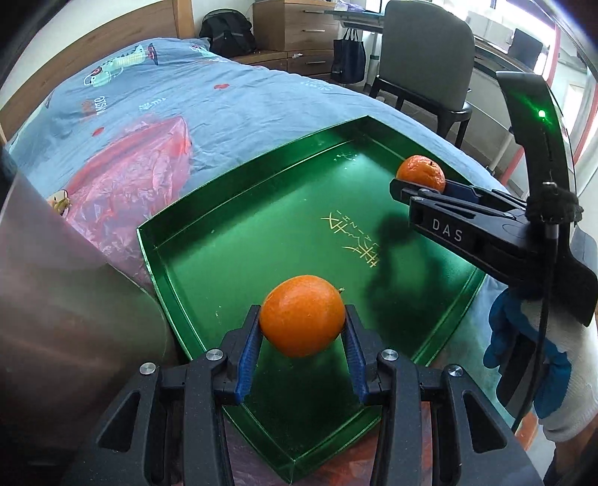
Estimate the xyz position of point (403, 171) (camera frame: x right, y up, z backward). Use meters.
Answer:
(0.088, 0.070, -0.174)

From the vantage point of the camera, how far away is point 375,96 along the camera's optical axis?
0.871m

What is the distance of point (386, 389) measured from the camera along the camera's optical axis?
6.1cm

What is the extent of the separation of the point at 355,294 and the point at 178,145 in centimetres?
29.3

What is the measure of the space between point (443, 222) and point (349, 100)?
37.2cm

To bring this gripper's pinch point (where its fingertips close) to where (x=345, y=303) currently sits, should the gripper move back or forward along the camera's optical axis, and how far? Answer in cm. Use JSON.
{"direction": "forward", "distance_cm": 3.3}

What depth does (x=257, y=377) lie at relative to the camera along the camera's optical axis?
0.136m

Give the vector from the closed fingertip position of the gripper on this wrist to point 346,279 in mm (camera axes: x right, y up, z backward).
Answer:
(36, 14, -43)

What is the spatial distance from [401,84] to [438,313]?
1.012m

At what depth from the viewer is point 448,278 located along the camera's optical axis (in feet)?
0.563

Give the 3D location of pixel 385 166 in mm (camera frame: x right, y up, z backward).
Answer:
(101, 101, -246)

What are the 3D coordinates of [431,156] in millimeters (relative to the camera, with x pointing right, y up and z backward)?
(153, 112, -218)

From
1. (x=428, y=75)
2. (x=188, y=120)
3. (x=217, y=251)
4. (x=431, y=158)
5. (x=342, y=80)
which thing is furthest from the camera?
(x=342, y=80)

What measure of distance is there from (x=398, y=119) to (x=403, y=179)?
22.5 centimetres

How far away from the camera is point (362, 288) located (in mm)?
170

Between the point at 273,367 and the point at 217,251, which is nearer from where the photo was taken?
the point at 273,367

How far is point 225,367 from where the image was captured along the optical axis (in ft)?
0.234

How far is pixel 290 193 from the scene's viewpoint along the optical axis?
0.722 ft

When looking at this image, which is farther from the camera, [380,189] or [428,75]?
[428,75]

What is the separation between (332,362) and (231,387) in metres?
0.095

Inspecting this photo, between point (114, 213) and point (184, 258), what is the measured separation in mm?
105

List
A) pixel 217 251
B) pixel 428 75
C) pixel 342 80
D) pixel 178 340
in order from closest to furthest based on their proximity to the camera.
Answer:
pixel 178 340, pixel 217 251, pixel 428 75, pixel 342 80

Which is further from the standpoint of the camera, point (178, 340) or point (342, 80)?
point (342, 80)

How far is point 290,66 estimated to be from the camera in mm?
1145

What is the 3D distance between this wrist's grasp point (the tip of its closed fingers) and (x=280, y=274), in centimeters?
5.2

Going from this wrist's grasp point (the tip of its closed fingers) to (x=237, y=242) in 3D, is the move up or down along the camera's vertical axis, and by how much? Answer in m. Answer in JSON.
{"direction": "up", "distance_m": 0.044}

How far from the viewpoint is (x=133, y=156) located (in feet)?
0.838
